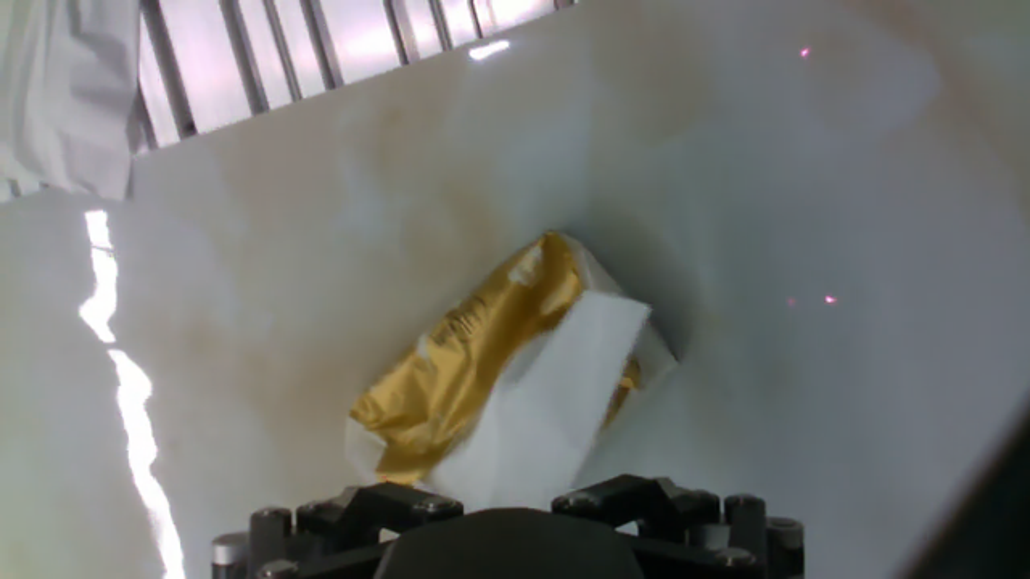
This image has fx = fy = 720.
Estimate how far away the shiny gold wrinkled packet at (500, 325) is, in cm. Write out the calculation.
True size: about 13.4 cm
Opposite edges: (385, 445), (578, 246)
Size in pixels = sqrt((578 - 385)^2 + (445 - 246)^2) = 277 px
Depth = focal length * true size / size in pixels = 720 * 13.4 / 277 = 34.8 cm
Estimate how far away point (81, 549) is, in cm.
39.0
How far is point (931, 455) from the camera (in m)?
0.352
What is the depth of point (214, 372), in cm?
37.8
